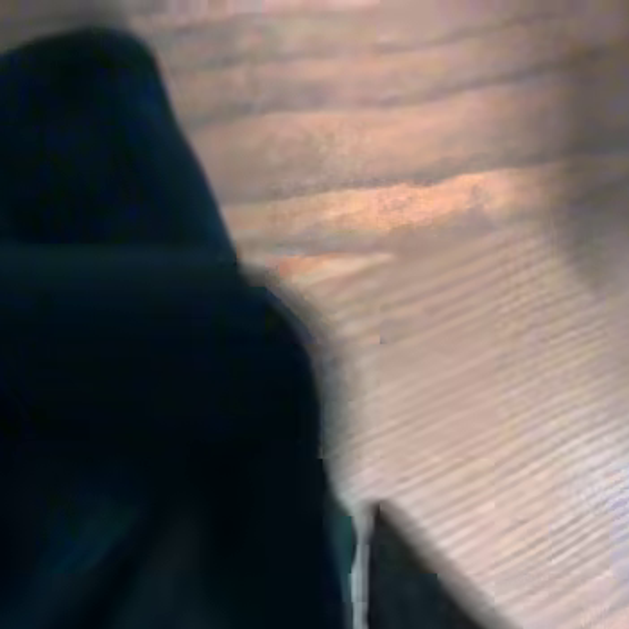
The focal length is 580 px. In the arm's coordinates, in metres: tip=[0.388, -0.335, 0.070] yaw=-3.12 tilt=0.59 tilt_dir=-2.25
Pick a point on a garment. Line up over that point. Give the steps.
Garment: pixel (8, 400)
Spot straight below the gripper: (179, 454)
Error right in the image ~ -0.040 m
Error up in the image ~ 0.014 m
Image right, in the arm's axes = (cos(yaw), sin(yaw)) = (cos(-3.12), sin(-3.12)) = (-1.000, -0.022)
Image up, in the arm's axes = (-sin(yaw), cos(yaw)) = (0.022, -1.000)
Move = error right * image right + error up * image up = -0.040 * (-1.000, -0.022) + 0.014 * (0.022, -1.000) = (0.040, -0.013) m
Target = tip + move = (0.388, -0.335) + (0.040, -0.013) = (0.428, -0.348) m
Length of the move = sqrt(0.040**2 + (-0.013)**2) = 0.042 m
Already lined up (within 0.02 m)? 0.042 >= 0.02, so no
